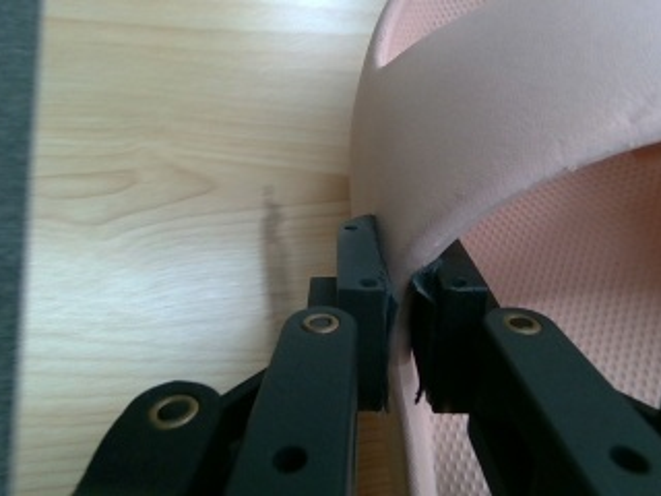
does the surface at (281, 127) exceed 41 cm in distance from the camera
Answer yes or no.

No.

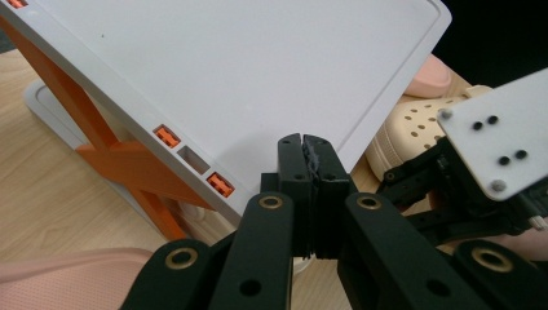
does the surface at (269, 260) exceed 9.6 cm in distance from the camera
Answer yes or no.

No.

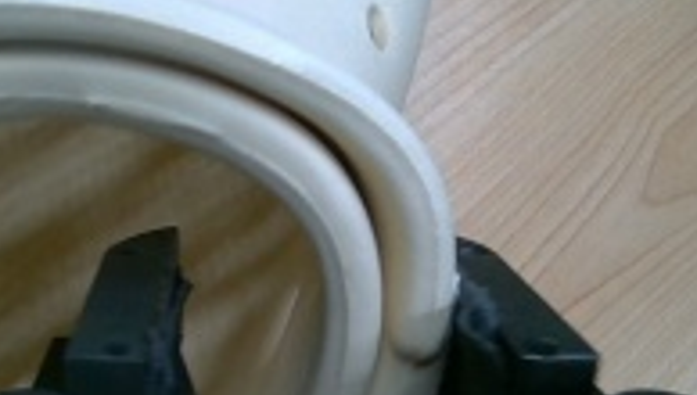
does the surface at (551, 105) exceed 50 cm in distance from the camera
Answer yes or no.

No.

